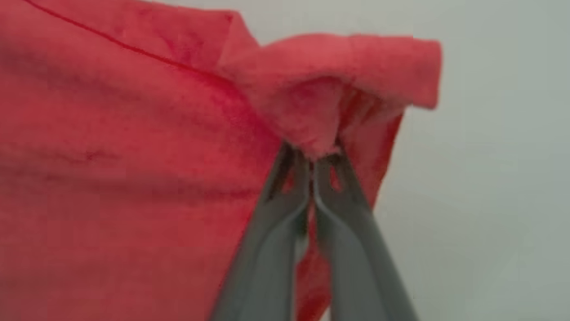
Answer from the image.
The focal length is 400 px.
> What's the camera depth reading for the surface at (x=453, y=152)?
230 millimeters
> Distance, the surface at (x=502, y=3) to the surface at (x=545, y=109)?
63 millimeters
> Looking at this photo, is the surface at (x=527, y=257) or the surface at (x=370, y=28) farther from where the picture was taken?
the surface at (x=527, y=257)
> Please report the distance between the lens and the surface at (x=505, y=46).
193 millimeters
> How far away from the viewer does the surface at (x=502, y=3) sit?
183 millimeters
